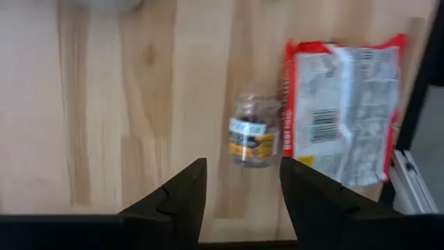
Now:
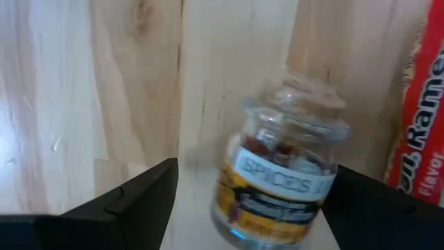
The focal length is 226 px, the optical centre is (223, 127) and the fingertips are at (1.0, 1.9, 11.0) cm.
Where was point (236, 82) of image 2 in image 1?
[203, 88]
